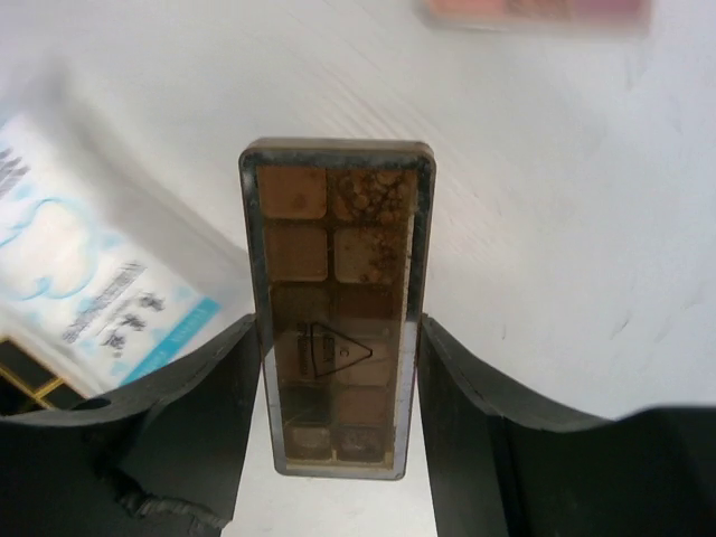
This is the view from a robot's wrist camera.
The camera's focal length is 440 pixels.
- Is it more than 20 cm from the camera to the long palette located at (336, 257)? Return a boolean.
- false
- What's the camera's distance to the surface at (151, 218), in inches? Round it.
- 8 in or so.
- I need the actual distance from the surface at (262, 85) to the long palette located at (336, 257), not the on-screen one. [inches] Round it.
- Approximately 5 in.
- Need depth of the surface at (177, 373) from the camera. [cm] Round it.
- The depth is 9 cm.
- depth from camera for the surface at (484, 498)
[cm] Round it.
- Close to 7 cm.
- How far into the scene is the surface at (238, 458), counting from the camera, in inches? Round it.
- It's about 5 in away.
